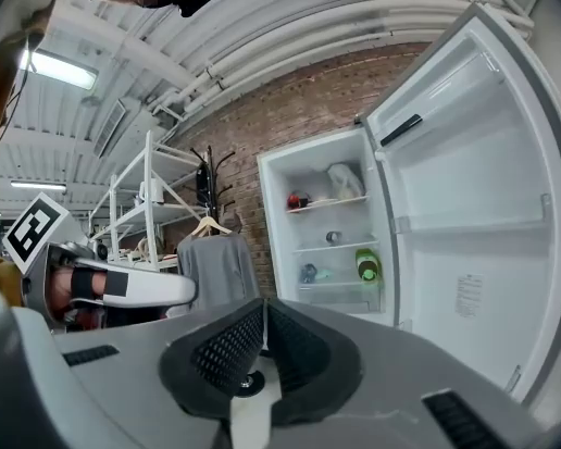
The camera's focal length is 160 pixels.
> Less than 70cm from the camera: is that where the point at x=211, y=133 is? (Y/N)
N
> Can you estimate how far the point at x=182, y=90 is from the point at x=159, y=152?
around 75.7cm
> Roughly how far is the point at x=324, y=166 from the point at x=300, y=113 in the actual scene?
around 67.7cm
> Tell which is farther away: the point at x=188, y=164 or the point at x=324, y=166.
the point at x=188, y=164
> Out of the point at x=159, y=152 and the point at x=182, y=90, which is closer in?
the point at x=159, y=152
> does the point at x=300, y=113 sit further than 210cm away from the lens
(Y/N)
N
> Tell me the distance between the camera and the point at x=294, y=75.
around 116.2cm
